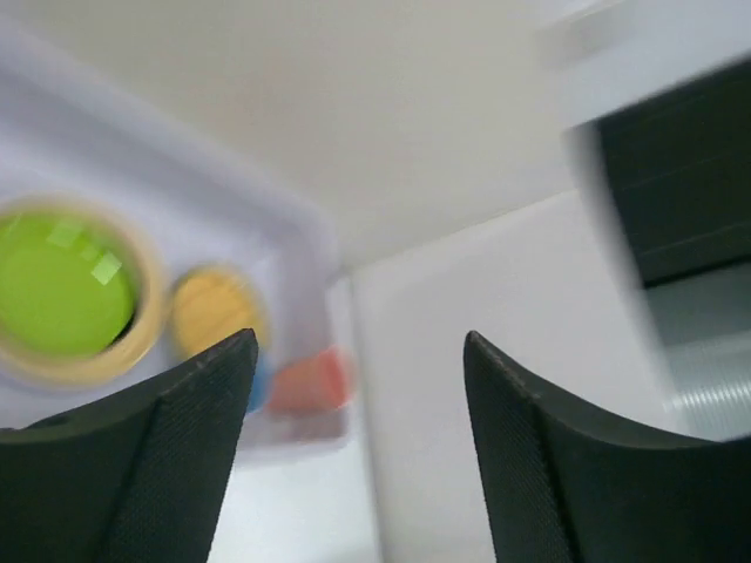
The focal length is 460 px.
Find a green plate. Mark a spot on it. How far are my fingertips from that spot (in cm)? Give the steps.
Where the fingertips would meet: at (356, 337), depth ≈ 14.9 cm
Green plate: at (66, 286), depth ≈ 45.8 cm
Ahead = object depth - fingertip depth = 45.8 - 14.9 = 30.9 cm
Right of the fingertips ≈ -30.4 cm
Down from the fingertips ≈ -1.6 cm
Distance = √(ahead² + right² + down²) = √(30.9² + (-30.4)² + (-1.6)²) = 43.4 cm
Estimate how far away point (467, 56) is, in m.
0.519
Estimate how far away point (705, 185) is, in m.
2.180
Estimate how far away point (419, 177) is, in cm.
74.8
